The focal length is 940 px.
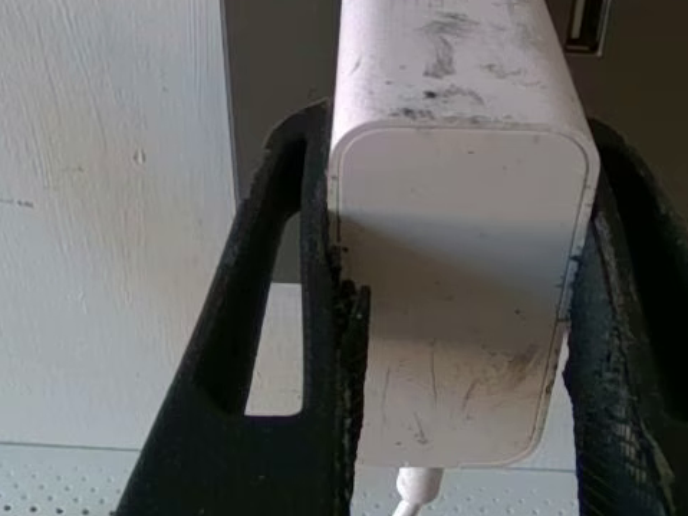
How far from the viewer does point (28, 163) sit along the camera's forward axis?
0.640ft

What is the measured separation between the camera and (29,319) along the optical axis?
0.22m

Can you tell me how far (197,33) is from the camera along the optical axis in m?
0.17

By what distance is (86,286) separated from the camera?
8.47 inches

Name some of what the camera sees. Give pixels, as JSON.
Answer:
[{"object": "white adapter", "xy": [460, 209]}]

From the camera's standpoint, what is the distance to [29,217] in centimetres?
20.4

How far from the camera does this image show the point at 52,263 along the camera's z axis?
0.21m
